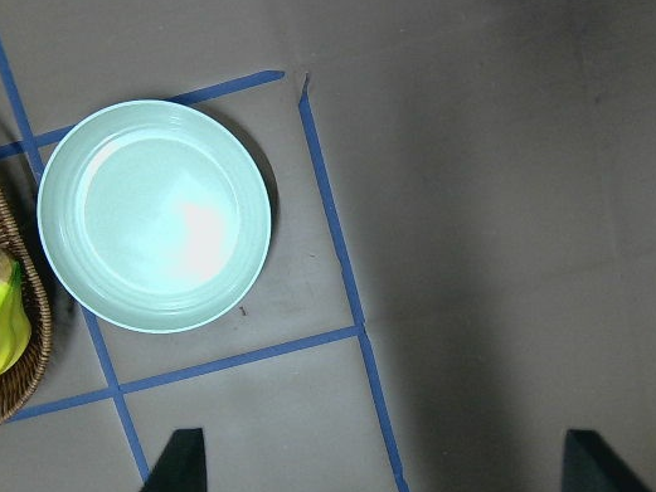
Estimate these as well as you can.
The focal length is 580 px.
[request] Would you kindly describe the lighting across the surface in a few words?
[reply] Somewhat dim, with soft shadows
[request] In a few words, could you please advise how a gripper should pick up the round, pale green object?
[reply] Grip it gently by the rim
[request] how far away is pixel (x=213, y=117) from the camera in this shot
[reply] 19.7 in
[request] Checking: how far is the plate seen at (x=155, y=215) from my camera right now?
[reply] 20.1 in
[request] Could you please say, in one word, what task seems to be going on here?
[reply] Unclear
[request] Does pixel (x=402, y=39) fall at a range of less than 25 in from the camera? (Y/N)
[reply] Y
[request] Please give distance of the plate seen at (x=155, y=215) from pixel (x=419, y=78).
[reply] 10.1 in
